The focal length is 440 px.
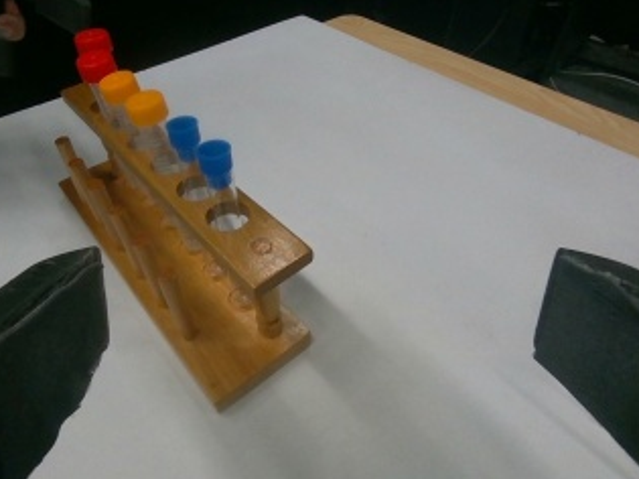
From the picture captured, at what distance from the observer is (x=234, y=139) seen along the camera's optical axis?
0.42 meters

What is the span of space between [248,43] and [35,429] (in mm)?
581

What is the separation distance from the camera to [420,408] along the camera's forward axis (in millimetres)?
245

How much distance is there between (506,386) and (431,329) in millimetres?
50

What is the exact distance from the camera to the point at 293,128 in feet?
1.42

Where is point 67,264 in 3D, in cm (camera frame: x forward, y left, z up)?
(7.4, 4.4, -0.4)

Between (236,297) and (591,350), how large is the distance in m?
0.22

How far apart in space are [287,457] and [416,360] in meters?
0.09

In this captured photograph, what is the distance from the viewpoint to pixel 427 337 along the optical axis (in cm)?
27.5

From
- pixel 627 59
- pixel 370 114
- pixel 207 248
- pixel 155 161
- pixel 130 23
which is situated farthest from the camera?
pixel 627 59

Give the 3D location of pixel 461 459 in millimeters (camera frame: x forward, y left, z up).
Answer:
(228, -70, -110)

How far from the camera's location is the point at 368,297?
0.969 ft

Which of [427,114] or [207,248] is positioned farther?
[427,114]

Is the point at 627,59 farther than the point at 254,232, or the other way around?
the point at 627,59

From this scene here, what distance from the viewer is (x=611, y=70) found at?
1825 mm

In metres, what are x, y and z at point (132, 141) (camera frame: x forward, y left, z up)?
(0.268, 0.118, 0.062)

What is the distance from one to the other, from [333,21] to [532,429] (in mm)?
606

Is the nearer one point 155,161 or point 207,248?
point 207,248

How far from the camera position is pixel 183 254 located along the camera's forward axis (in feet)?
0.97

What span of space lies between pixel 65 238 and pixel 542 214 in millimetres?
367

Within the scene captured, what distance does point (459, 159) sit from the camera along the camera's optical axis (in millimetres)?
401

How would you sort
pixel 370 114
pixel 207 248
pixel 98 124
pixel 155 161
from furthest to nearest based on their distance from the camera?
pixel 370 114, pixel 98 124, pixel 155 161, pixel 207 248

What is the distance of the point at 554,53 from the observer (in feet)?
5.21
